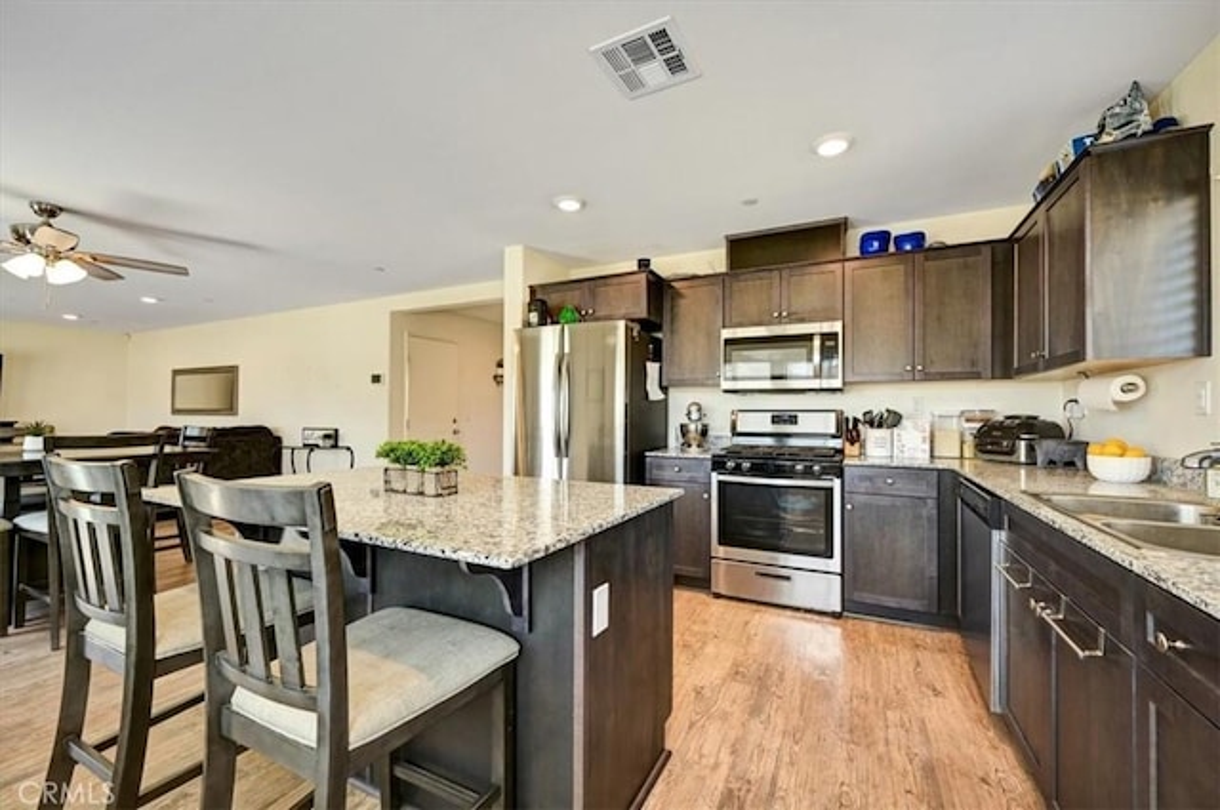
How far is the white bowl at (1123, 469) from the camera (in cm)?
204.9
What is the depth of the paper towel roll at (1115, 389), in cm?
225.0
